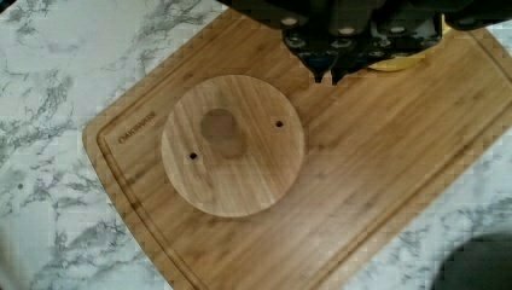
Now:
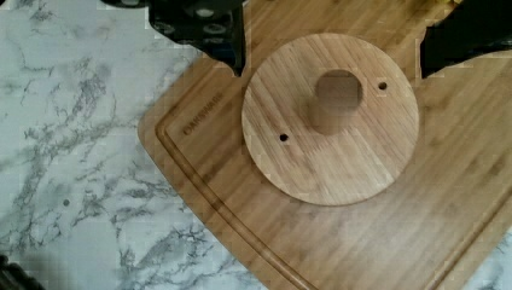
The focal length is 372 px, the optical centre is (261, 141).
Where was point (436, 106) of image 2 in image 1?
[327, 146]
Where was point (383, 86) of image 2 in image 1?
[279, 124]
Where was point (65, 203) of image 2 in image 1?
[19, 187]
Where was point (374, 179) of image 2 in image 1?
[259, 199]
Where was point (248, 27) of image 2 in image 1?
[186, 60]
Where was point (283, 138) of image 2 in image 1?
[192, 156]
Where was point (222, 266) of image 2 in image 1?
[136, 256]
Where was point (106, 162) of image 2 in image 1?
[57, 157]
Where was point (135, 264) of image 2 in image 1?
[66, 244]
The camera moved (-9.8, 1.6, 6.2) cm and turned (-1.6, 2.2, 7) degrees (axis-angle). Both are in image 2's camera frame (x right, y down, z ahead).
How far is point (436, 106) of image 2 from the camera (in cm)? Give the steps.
In image 1: (327, 146)
Lens distortion: small
With the camera's turn undone = (327, 146) rotated by (1.6, -2.2, -7) degrees = (312, 128)
Shift in x = 312 - 436 = -124 px
Pixels from centre = 312 - 261 = 51 px
Depth = (focal length × move right - pixels from centre × move ahead) / shift = (372 × (-9.8) - 51 × 6.2) / (-124) = (-3645.6 - 316.2) / (-124) = -3961.8 / (-124) = 32.0 cm
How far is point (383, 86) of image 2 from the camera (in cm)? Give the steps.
In image 1: (279, 124)
Lens distortion: small
With the camera's turn undone = (279, 124) rotated by (1.6, -2.2, -7) degrees = (262, 112)
Shift in x = 262 - 383 = -121 px
Pixels from centre = 262 - 261 = 1 px
Depth = (focal length × move right - pixels from centre × move ahead) / shift = (372 × (-9.8) - 1 × 6.2) / (-121) = (-3645.6 - 6.2) / (-121) = -3651.8 / (-121) = 30.2 cm
